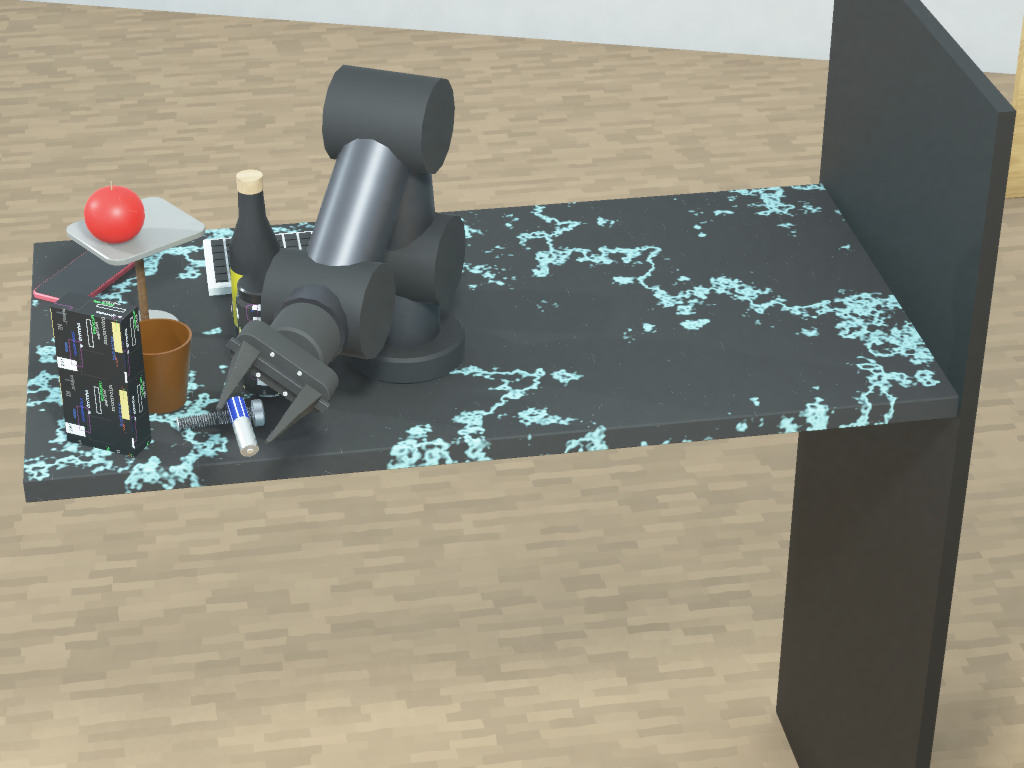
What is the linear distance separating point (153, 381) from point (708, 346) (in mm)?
662

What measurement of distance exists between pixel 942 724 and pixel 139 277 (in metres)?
1.58

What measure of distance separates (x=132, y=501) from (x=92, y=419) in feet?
5.33

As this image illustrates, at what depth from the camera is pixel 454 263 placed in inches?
99.93

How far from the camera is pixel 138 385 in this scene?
94.21 inches

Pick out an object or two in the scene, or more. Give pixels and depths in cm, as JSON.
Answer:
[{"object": "cup", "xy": [166, 363], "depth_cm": 245.5}, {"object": "battery", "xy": [242, 426], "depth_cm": 215.3}]

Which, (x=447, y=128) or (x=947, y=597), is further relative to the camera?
(x=947, y=597)

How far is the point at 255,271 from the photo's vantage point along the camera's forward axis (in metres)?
2.50

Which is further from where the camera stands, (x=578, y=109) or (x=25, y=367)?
(x=578, y=109)

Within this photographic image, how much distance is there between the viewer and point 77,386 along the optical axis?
7.873ft

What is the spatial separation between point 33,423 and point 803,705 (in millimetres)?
1382

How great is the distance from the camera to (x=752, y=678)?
3579 millimetres

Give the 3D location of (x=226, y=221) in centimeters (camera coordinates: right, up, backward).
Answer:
(-64.9, 37.0, -496.4)

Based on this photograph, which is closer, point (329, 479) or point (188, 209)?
point (329, 479)

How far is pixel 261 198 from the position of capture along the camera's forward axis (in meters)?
2.51

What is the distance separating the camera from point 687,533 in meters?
3.93

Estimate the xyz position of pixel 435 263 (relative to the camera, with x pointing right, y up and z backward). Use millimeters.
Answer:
(-87, 136, -2472)

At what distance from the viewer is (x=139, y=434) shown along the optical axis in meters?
2.42
